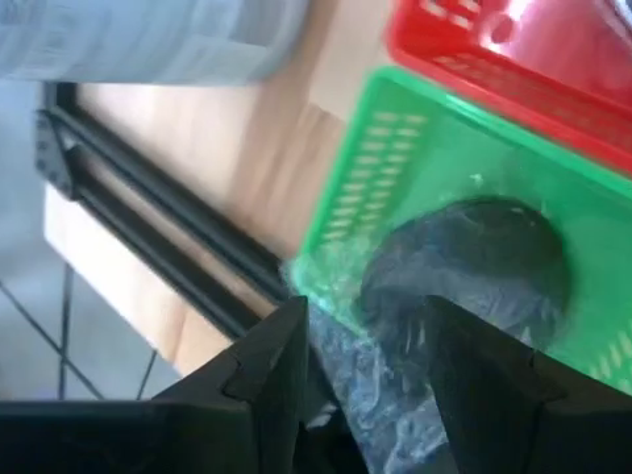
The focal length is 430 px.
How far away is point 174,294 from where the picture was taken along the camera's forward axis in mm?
366

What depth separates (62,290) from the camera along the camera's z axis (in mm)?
2500

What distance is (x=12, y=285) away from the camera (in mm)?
2873

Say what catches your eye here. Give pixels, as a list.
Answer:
- green plastic mesh tray [594, 263]

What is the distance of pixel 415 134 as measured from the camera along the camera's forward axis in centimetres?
20.6

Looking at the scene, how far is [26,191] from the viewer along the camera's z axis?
7.872ft

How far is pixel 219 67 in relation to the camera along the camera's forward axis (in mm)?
224

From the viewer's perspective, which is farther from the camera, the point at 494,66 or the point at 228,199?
the point at 228,199

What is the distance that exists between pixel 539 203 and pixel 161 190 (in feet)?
0.834

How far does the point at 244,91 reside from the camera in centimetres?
27.5

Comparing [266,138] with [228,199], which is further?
[228,199]

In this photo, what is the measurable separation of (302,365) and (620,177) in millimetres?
113

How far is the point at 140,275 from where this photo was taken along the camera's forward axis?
38.8 cm

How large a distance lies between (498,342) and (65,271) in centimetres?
274.4

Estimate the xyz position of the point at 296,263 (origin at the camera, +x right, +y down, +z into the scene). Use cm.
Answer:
(-0.9, 1.3, 20.8)

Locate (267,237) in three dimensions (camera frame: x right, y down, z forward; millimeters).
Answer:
(-33, 1, 297)

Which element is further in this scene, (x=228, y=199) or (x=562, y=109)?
(x=228, y=199)

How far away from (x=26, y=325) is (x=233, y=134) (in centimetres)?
329.5
